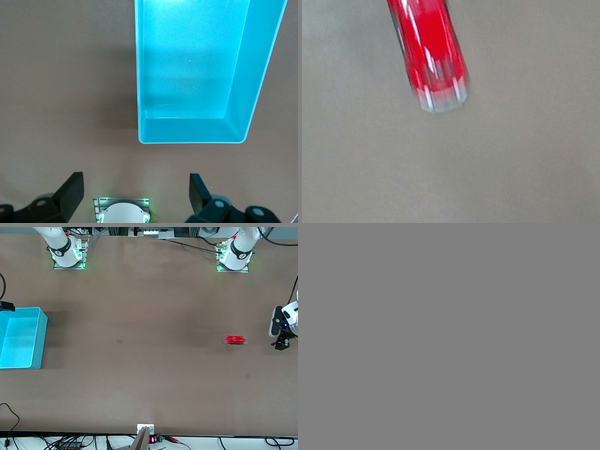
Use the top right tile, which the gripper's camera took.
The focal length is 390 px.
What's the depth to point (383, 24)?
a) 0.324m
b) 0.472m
a) 0.324m
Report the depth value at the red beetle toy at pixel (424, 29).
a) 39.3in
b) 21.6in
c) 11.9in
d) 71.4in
c) 11.9in
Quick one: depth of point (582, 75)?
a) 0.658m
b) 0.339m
b) 0.339m
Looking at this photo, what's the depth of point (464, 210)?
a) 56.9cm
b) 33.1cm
b) 33.1cm
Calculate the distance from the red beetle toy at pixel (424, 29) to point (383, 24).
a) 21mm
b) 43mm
b) 43mm
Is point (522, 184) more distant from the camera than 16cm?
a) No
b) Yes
b) Yes
